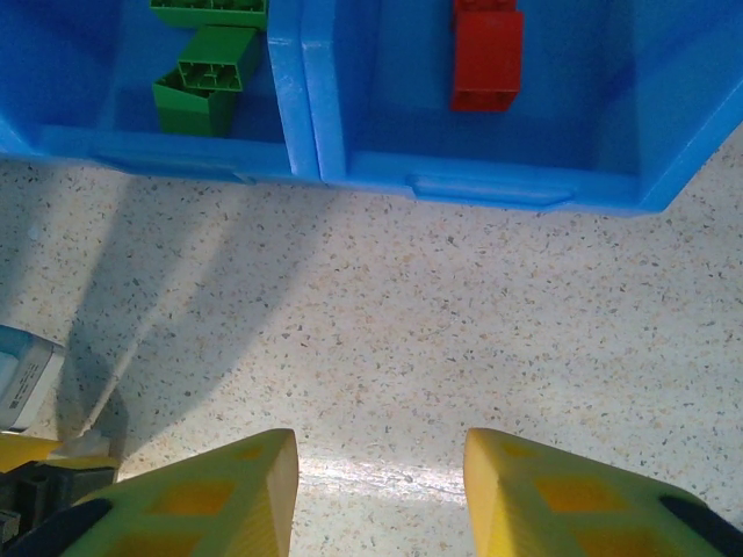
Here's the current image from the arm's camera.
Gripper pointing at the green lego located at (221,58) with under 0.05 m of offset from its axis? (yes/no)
no
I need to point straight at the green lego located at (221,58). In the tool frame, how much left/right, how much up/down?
0.079 m to the left / 0.073 m up
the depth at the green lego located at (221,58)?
0.227 m
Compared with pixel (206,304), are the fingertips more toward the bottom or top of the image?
bottom
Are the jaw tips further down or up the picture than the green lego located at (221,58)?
down
